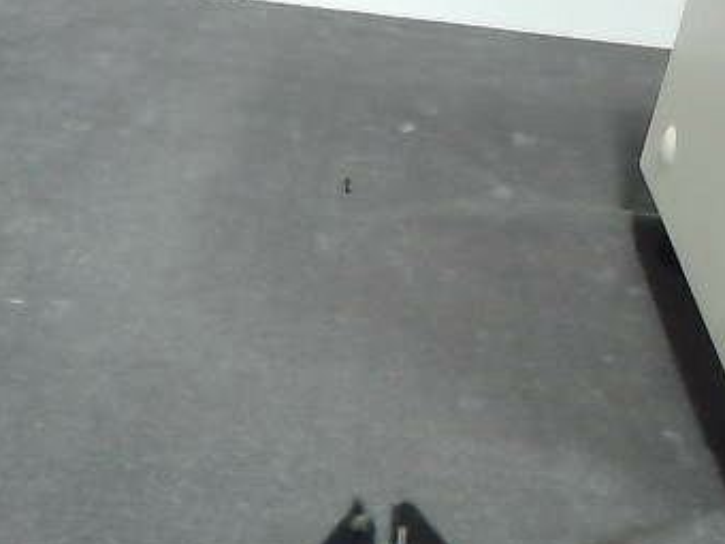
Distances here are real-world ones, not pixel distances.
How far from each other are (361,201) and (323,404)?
148 mm

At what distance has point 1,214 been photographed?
40.3cm

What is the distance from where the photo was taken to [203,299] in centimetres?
36.4

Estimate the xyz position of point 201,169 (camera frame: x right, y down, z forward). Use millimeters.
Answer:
(-75, -48, 456)

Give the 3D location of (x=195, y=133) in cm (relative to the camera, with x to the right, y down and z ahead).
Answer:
(-8.3, -6.9, 48.8)

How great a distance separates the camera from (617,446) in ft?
1.033

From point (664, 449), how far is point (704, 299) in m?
0.055

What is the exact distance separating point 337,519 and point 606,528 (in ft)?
0.261

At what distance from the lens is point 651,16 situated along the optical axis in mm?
678

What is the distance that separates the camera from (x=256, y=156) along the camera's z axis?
474 millimetres

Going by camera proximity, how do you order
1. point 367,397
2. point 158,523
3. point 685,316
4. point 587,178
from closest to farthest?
point 158,523 → point 367,397 → point 685,316 → point 587,178

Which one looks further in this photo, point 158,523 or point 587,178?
point 587,178

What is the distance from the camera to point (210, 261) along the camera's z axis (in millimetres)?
388

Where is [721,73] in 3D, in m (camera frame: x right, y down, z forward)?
(0.127, -0.070, 0.343)

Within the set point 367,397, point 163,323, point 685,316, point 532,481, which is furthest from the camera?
point 685,316

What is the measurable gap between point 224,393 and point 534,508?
0.106m

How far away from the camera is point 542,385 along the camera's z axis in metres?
0.340

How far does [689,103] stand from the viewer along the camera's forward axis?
37.5 centimetres

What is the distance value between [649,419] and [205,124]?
0.277m

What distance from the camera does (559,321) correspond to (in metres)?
0.376

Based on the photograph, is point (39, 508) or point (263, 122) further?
point (263, 122)

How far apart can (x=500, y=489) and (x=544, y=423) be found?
0.038m

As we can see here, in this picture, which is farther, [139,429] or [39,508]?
[139,429]
